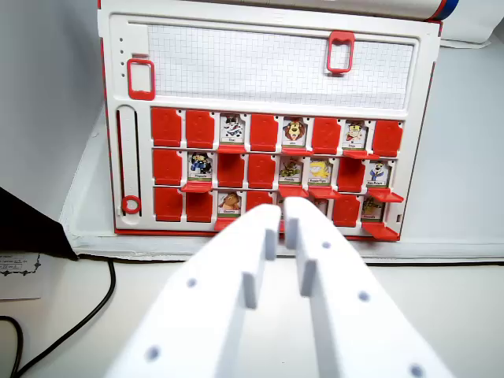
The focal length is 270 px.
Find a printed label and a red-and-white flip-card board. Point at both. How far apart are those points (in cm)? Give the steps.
Printed label: at (20, 264), depth ≈ 28.2 cm
Red-and-white flip-card board: at (264, 55), depth ≈ 25.5 cm
Gap in the image plane ≈ 32.5 cm
Depth gap = 28.2 − 25.5 = 2.7 cm
Distance = √(gap in the image plane² + depth gap²) = √(32.5² + 2.7²) = 32.6 cm
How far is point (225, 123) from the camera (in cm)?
27.6
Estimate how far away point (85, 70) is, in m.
0.344
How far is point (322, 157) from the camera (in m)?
0.289
